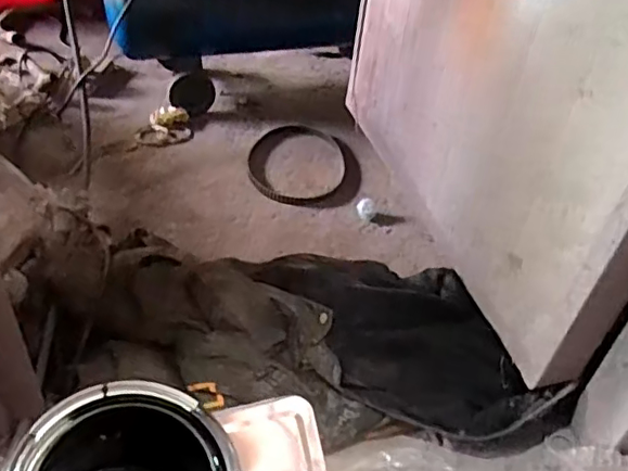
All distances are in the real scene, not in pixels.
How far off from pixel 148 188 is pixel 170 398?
112.8cm

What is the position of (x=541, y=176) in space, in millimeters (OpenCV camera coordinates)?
(294, -76, 812)

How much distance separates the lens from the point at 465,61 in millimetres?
949

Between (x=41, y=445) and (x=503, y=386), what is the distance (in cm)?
72.6

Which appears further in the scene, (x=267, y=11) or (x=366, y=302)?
(x=267, y=11)

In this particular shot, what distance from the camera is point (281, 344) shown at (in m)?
0.935

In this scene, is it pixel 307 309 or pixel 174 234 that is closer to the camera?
pixel 307 309

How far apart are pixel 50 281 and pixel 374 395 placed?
0.540 metres

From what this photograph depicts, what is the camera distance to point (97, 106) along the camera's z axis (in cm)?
161.5

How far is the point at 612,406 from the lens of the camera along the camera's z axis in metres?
0.842

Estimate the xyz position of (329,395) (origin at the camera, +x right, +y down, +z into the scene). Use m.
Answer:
(0.022, 0.230, 0.896)

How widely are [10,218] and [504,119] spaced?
0.794m

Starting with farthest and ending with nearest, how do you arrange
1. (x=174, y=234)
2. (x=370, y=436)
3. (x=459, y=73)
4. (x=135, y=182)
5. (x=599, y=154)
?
(x=135, y=182), (x=174, y=234), (x=459, y=73), (x=370, y=436), (x=599, y=154)

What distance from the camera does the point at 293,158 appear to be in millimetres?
1515

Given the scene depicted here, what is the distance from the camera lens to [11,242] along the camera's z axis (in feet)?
3.371

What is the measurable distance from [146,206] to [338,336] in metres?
0.569

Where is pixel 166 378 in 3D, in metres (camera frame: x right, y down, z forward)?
(-0.217, 0.210, 0.912)

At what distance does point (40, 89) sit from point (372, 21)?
0.960 meters

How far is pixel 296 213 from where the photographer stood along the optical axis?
4.454ft

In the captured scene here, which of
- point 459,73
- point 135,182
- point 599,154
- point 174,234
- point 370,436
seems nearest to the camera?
point 599,154

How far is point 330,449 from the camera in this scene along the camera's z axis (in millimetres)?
852

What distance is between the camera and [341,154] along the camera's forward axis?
1.530 metres
